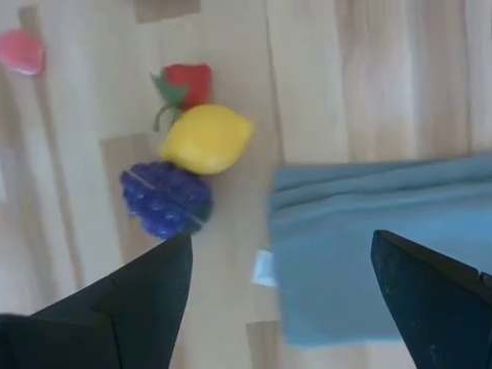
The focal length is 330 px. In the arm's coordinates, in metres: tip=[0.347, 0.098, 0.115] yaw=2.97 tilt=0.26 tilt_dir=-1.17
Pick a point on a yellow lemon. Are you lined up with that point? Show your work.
Yellow lemon: pixel (207, 138)
Spot straight below the gripper: (292, 189)
Gap right in the image ≈ -0.050 m
Gap up in the image ≈ 0.033 m
Image right, in the arm's axes = (cos(yaw), sin(yaw)) = (cos(2.97), sin(2.97)) = (-0.985, 0.171)
Image up, in the arm's axes = (-sin(yaw), cos(yaw)) = (-0.171, -0.985)
Move = gap right × image right + gap up × image up = -0.050 × (-0.985, 0.171) + 0.033 × (-0.171, -0.985) = (0.044, -0.041) m
Goal = tip + move = (0.347, 0.098) + (0.044, -0.041) = (0.391, 0.057) m
Length of the move = √(0.044² + (-0.041)²) = 0.060 m
Lined up (within 0.02 m)? 0.060 ≥ 0.02, so no
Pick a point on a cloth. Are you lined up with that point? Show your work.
Cloth: pixel (486, 206)
Spot straight below the gripper: (292, 189)
Gap right in the image ≈ 0.118 m
Gap up in the image ≈ -0.007 m
Image right, in the arm's axes = (cos(yaw), sin(yaw)) = (cos(2.97), sin(2.97)) = (-0.985, 0.171)
Image up, in the arm's axes = (-sin(yaw), cos(yaw)) = (-0.171, -0.985)
Move = gap right × image right + gap up × image up = 0.118 × (-0.985, 0.171) + (-0.007) × (-0.171, -0.985) = (-0.115, 0.027) m
Goal = tip + move = (0.347, 0.098) + (-0.115, 0.027) = (0.232, 0.125) m
Length of the move = √((-0.115)² + 0.027²) = 0.118 m
Lined up (within 0.02 m)? 0.118 ≥ 0.02, so no
